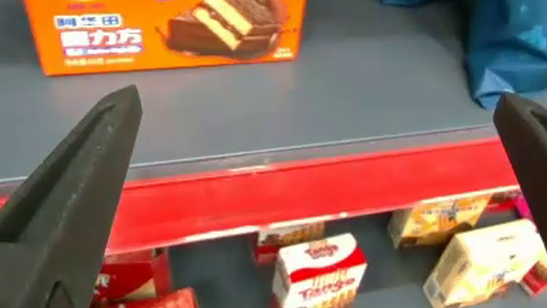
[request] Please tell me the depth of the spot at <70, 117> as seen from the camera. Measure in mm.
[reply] about 287 mm
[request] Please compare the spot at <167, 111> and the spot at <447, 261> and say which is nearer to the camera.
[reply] the spot at <167, 111>
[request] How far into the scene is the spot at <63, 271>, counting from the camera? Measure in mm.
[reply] about 83 mm
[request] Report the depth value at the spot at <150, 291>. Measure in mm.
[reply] about 578 mm
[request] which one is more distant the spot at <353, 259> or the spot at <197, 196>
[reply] the spot at <353, 259>
